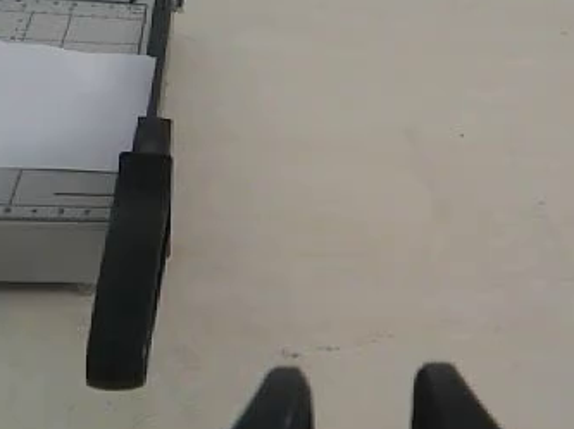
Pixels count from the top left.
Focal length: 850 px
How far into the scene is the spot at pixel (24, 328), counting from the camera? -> around 35.9 centimetres
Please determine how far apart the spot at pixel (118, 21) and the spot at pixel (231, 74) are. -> around 7.5 centimetres
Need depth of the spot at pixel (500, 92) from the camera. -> around 53.8 centimetres
